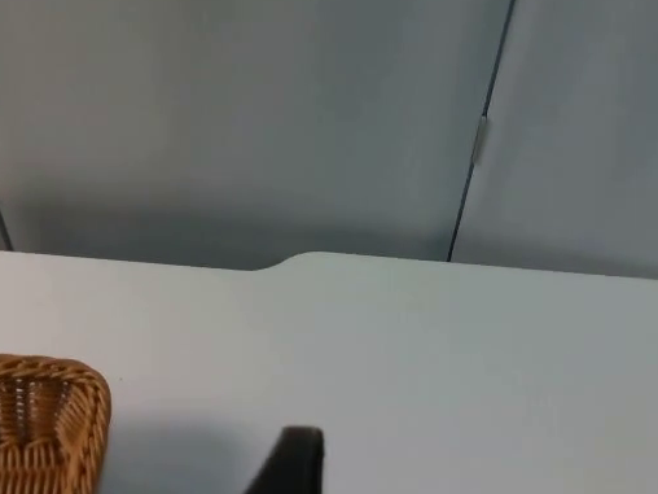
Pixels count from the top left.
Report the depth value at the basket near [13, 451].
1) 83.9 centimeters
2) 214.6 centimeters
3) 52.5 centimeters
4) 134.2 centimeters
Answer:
3)
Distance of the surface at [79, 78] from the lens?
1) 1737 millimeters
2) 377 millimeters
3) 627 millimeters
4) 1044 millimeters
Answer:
3)
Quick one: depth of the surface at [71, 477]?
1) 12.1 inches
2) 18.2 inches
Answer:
2)
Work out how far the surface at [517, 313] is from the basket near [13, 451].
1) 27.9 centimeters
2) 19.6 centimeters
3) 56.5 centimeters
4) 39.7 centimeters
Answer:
4)
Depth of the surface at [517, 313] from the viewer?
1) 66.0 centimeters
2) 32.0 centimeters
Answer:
1)
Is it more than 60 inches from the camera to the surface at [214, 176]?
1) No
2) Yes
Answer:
1)
